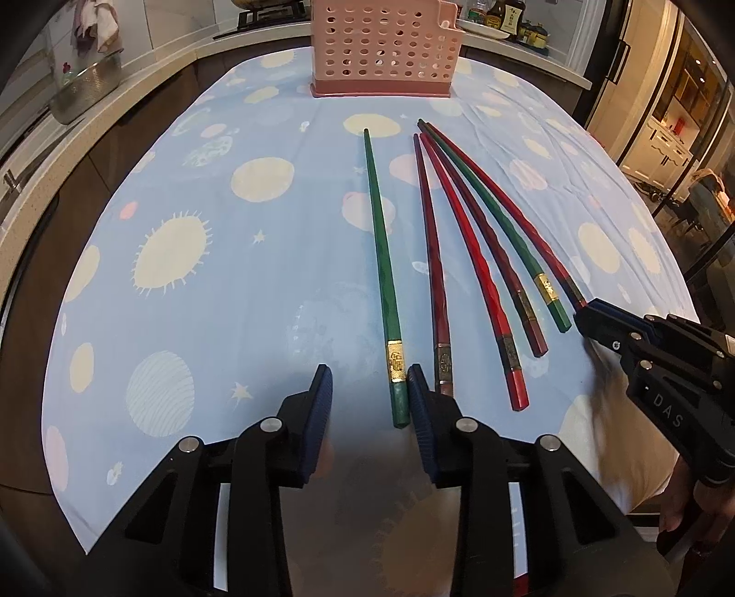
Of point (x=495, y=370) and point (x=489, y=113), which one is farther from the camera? Point (x=489, y=113)
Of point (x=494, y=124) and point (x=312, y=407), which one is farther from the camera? Point (x=494, y=124)
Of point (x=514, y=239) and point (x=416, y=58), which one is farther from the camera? Point (x=416, y=58)
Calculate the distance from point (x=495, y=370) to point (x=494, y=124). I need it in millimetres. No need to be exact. 292 mm
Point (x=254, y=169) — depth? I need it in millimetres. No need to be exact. 194 mm
